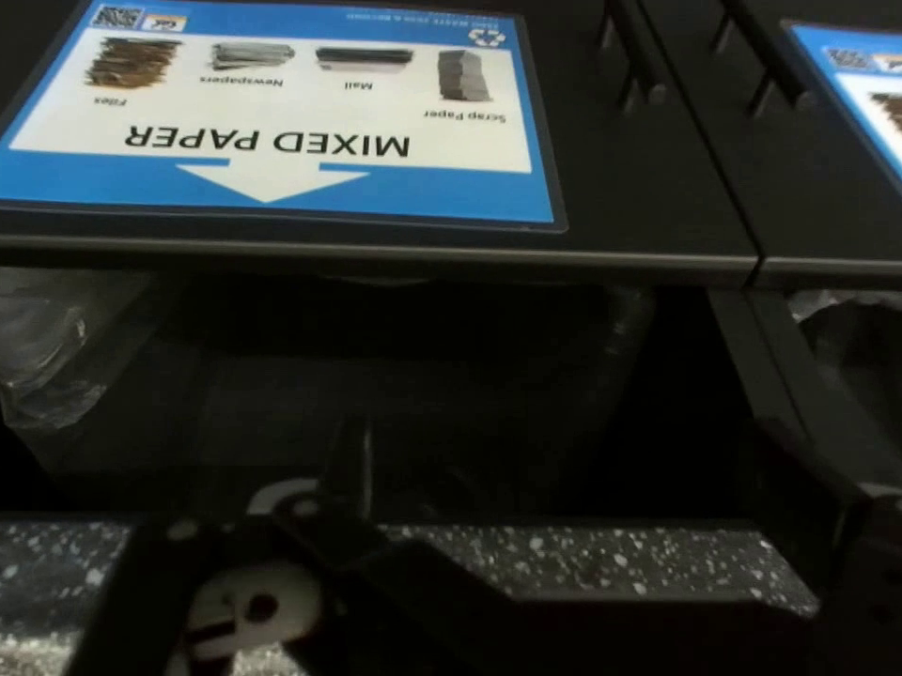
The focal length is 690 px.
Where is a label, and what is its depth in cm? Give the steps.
Pixel: (208, 106)
Opposite edges: (23, 101), (542, 122)
Apparent size = √((542 - 23)² + (122 - 101)²) = 519 px
True size ≈ 28.4 cm
Depth = focal length · true size / apparent size = 690 · 28.4 / 519 = 37.8 cm
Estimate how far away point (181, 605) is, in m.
0.09
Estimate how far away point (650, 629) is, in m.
0.09
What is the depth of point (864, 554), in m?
0.10
